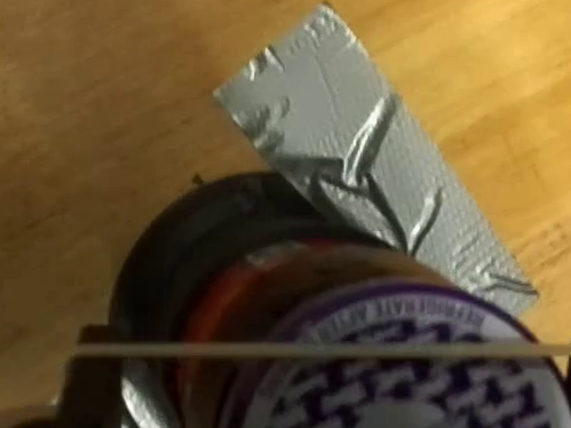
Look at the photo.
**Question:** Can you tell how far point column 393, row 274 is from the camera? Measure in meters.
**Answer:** 0.172m

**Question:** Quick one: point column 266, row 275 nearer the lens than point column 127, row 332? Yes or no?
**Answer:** yes

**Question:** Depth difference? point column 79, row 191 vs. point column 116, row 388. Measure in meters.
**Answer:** 0.131m

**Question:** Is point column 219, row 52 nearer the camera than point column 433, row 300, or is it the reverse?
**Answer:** point column 433, row 300

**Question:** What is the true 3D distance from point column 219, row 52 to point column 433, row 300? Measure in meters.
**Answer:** 0.140m

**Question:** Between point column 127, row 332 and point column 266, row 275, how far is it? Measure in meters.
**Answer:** 0.089m

